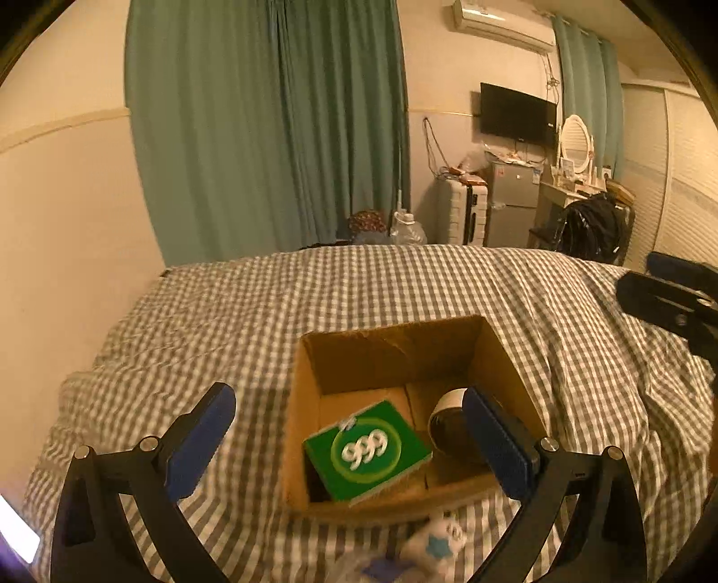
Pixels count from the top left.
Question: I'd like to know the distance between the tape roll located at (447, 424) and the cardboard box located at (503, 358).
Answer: 0.093 meters

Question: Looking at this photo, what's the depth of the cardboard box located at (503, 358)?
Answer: 0.255 meters

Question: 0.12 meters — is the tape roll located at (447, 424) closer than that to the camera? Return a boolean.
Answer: False

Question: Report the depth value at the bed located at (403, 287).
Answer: 0.500 meters

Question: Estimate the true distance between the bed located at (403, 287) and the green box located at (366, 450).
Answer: 0.337 meters

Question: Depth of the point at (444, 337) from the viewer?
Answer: 0.313 meters

